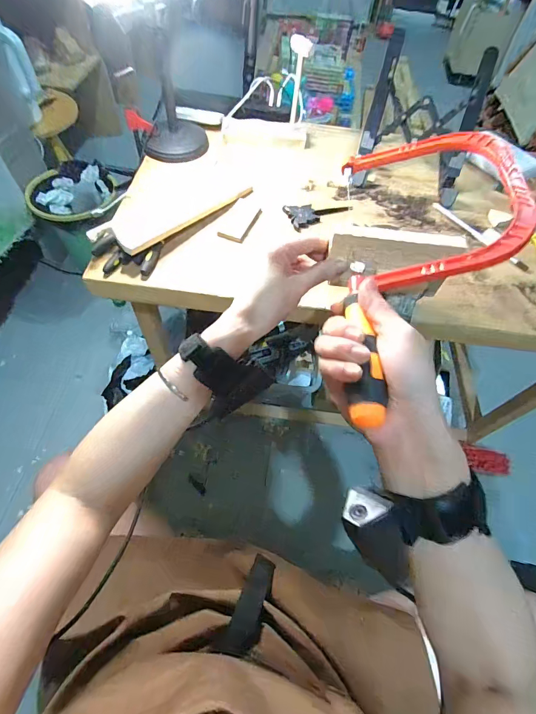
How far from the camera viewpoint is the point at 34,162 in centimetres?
103.7

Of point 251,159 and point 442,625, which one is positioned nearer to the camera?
point 442,625

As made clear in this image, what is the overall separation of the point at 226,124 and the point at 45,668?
32.01 inches

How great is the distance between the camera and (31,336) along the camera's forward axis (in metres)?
1.061

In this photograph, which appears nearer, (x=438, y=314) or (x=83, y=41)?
(x=438, y=314)

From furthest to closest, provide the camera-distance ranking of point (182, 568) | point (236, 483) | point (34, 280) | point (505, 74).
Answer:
point (505, 74), point (34, 280), point (236, 483), point (182, 568)

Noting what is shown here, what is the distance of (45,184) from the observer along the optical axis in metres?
1.036

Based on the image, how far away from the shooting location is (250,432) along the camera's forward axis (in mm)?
965

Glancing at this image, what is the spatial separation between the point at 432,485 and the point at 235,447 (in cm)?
75.4

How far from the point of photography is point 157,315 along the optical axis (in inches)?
23.15

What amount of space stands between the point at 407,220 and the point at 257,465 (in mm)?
682

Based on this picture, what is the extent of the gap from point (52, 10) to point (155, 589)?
171.2 centimetres

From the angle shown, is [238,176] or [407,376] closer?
[407,376]

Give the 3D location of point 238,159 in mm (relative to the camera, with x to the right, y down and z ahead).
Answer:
(-48, -320, 572)

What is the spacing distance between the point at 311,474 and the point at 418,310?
599 mm

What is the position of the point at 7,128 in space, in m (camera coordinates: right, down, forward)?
(-0.681, -0.598, 0.923)

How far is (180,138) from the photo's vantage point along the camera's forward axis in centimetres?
58.4

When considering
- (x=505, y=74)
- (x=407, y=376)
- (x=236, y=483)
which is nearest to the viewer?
(x=407, y=376)

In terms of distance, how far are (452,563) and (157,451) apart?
253 mm

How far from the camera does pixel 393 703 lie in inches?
15.72

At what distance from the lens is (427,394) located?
0.229 metres

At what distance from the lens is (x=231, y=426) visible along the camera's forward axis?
3.154 feet

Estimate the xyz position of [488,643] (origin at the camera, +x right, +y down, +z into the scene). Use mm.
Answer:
(152, 197, 243)
